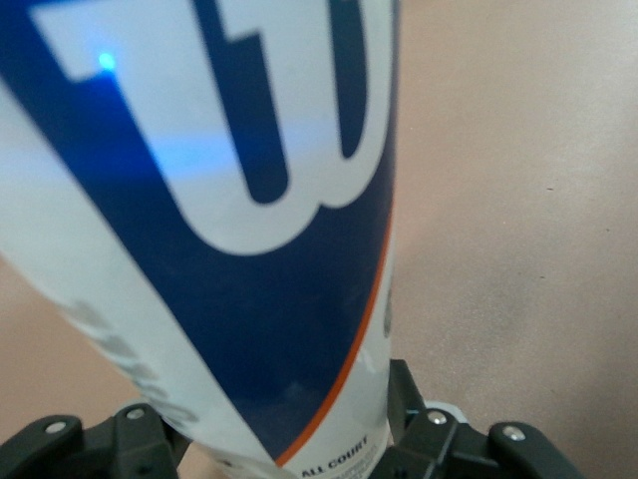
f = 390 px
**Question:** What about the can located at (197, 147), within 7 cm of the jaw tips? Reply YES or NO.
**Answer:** NO.

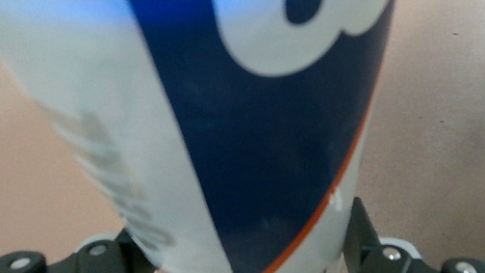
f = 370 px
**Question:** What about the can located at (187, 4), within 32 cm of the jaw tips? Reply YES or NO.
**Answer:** YES.

